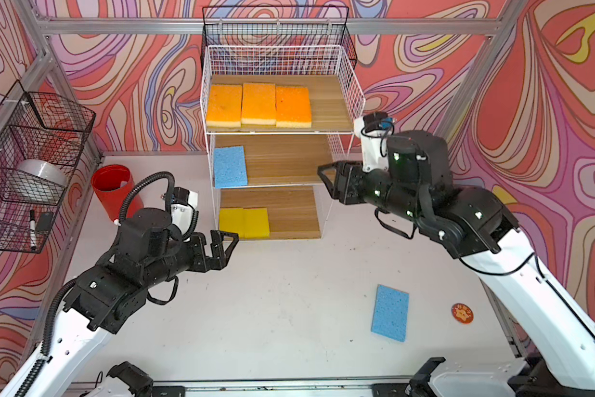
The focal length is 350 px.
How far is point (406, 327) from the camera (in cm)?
85.5
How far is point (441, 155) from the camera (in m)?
0.438
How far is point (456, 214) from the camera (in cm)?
42.9
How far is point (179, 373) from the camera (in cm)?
81.7
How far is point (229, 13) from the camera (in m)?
0.934
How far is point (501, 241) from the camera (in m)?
0.413
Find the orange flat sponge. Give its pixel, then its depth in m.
(224, 108), 0.707 m
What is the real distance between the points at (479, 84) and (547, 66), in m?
0.242
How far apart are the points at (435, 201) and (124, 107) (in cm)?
96.9
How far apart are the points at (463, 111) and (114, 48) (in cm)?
108.0
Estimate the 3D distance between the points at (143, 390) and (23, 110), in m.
0.667
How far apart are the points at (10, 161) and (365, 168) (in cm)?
75.4
